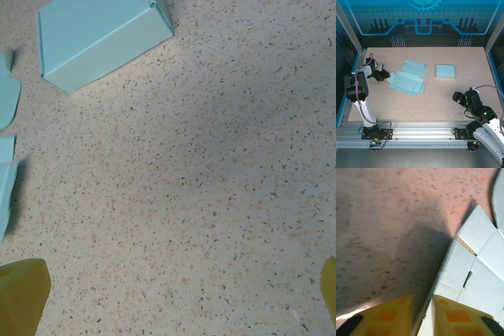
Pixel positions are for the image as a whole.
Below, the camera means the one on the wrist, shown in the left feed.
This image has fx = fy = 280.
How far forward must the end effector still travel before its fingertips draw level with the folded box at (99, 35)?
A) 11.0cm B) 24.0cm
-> B
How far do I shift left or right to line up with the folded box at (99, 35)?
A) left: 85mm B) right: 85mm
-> A
